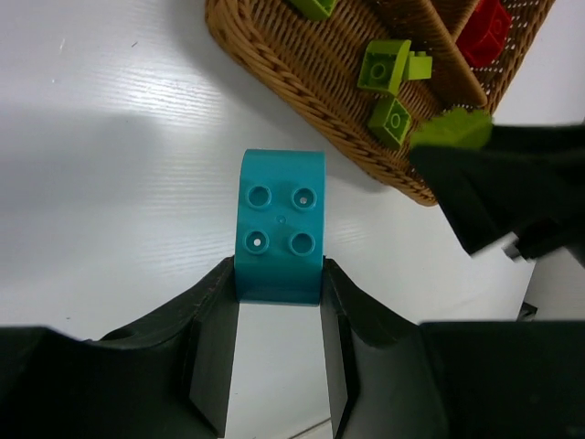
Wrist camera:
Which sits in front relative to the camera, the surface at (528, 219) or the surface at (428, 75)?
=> The surface at (528, 219).
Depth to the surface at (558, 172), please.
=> 180 millimetres.
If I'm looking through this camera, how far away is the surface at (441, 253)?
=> 518 millimetres.
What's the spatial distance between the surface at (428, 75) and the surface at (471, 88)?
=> 50 millimetres.
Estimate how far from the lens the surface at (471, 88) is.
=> 347 millimetres.
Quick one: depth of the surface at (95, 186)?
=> 241 millimetres.
